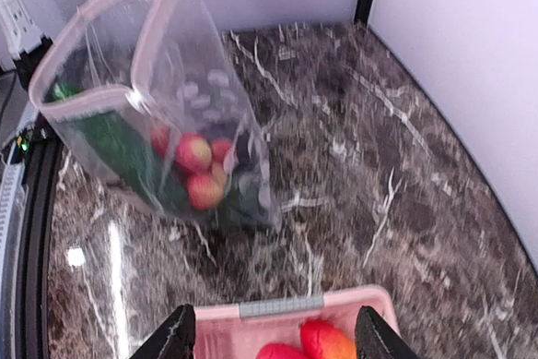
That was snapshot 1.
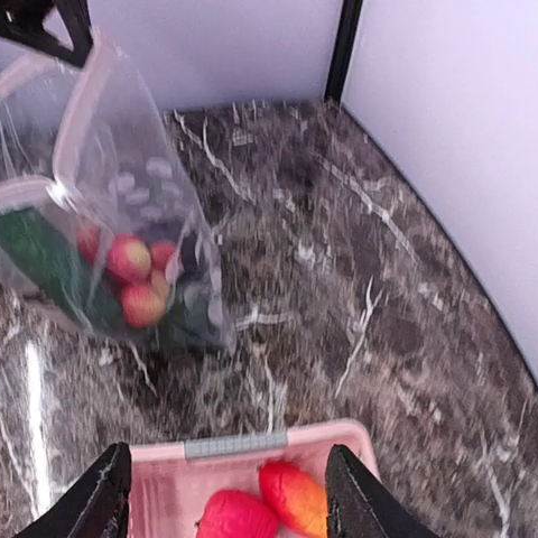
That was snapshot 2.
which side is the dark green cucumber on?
left
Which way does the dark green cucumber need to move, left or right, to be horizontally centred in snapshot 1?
right
